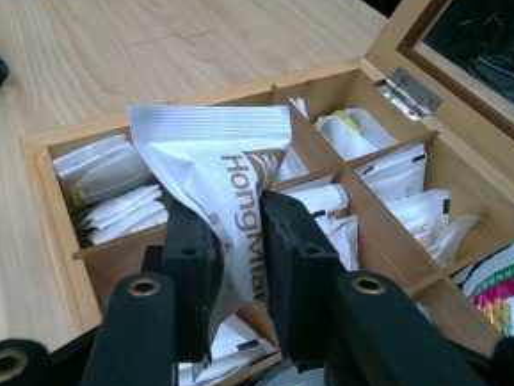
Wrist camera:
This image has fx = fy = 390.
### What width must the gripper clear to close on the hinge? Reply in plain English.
1.8 centimetres wide.

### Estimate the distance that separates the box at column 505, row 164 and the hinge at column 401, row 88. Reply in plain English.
My estimate is 7.6 centimetres.

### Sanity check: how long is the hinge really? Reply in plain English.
My estimate is 3.6 centimetres.

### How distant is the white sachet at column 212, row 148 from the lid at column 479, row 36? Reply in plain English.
Estimated: 184.8 centimetres.

